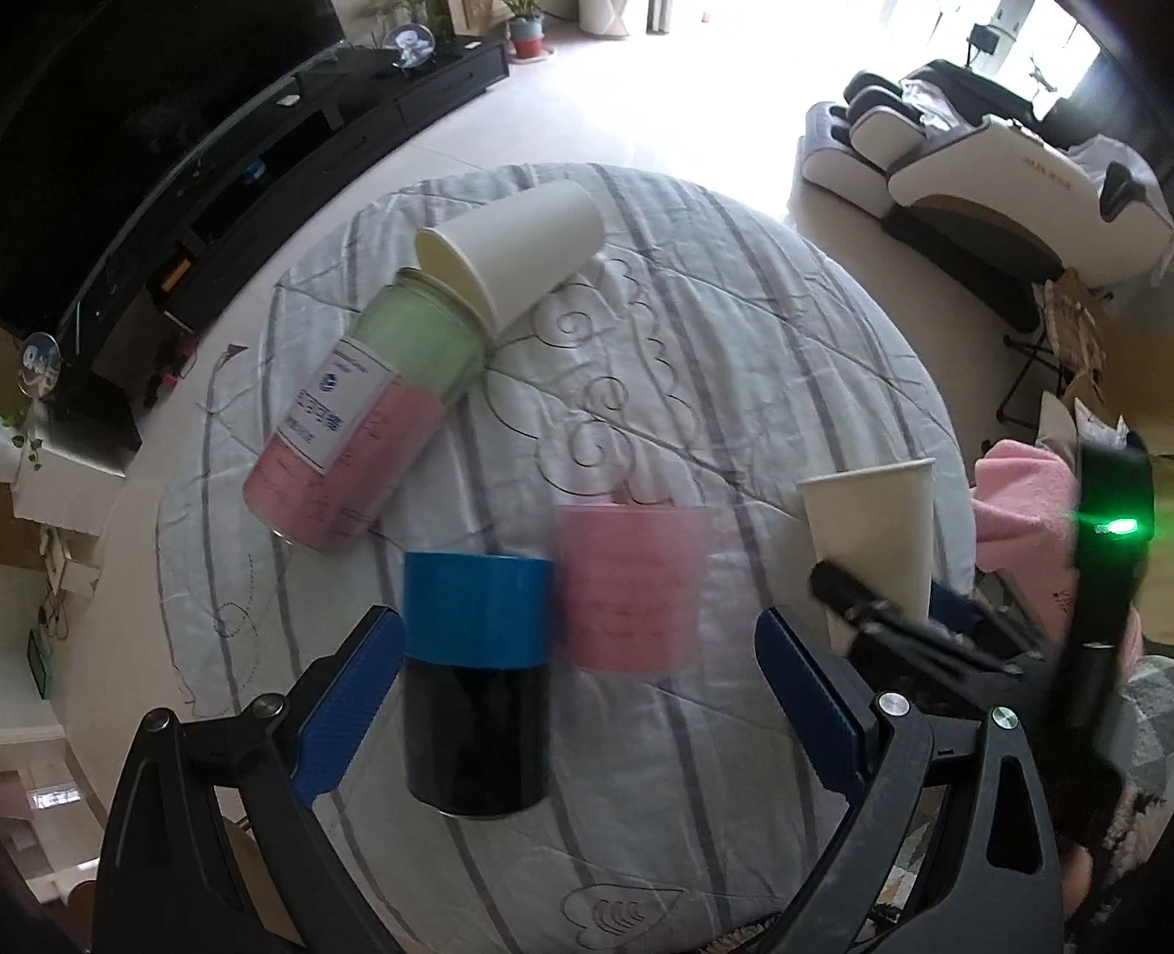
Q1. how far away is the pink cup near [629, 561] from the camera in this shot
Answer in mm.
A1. 167 mm

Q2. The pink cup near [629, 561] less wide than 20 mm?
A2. no

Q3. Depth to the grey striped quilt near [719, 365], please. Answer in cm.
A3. 24.1 cm

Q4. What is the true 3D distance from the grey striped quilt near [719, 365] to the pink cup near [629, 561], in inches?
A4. 5.3 in

